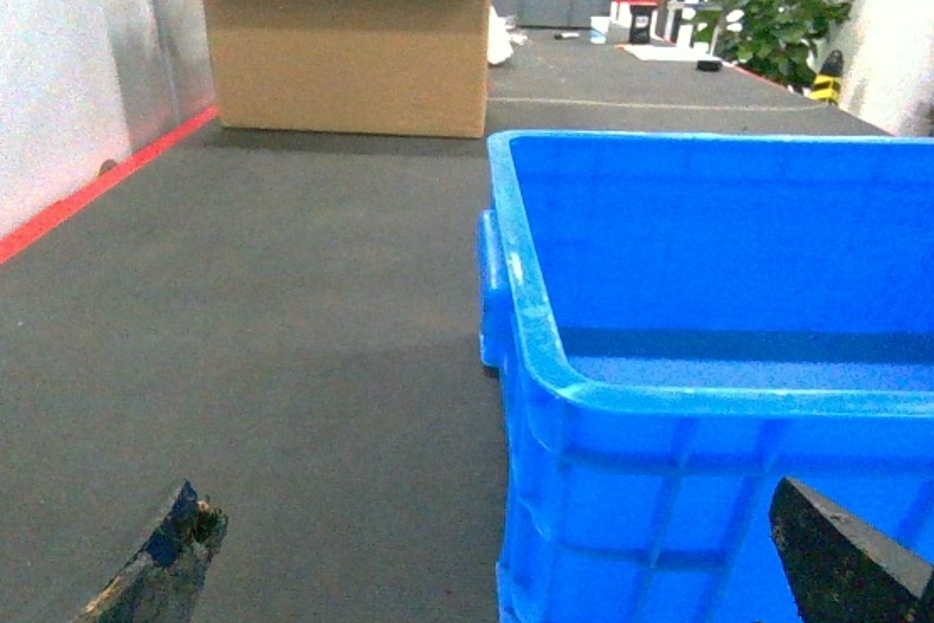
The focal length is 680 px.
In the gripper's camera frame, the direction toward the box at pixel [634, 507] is down.
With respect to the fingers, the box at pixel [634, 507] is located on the right.
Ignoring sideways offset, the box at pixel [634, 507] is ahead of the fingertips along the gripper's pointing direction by 10.4 centimeters.
